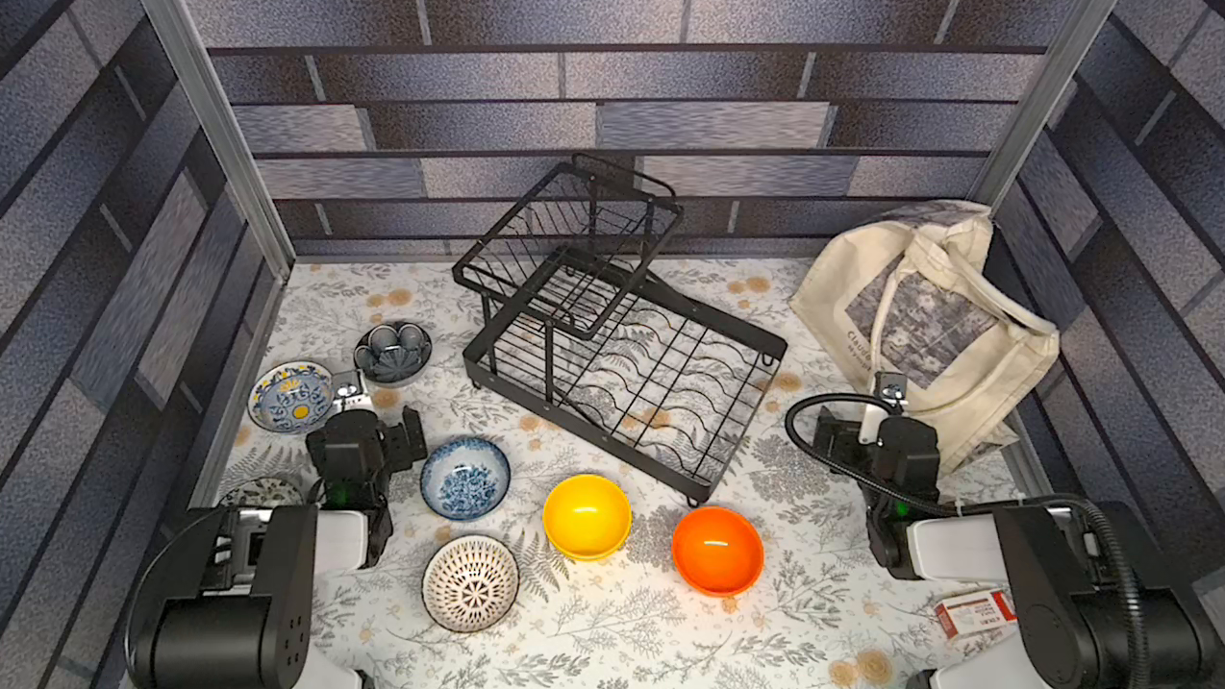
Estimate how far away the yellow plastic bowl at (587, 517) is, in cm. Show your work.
Edge pixels: (542, 517), (632, 517)
Actual size ≈ 11.5 cm
Size in the image = 632 - 542 = 90 px
Focal length ≈ 700 px
Depth = focal length * actual size / size in the image = 700 * 11.5 / 90 = 89.4 cm
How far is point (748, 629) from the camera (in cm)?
84.3
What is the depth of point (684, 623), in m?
0.850
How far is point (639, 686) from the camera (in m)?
0.803
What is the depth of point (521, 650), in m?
0.830
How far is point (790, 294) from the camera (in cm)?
118.1
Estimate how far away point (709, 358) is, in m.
1.095
